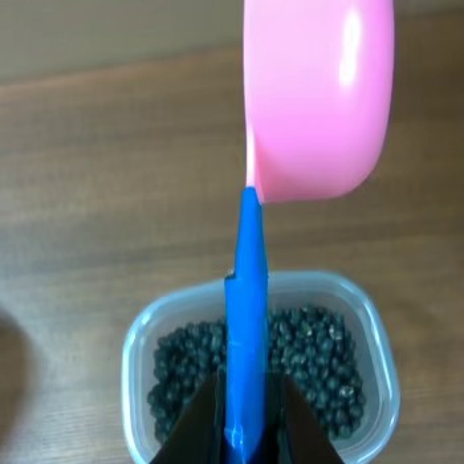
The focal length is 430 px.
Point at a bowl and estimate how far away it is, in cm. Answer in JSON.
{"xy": [191, 305], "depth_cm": 28.0}
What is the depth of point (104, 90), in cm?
45.3
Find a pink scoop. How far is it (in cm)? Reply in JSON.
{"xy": [317, 41], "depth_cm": 10.4}
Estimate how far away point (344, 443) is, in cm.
26.3
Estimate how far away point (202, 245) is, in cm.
37.0
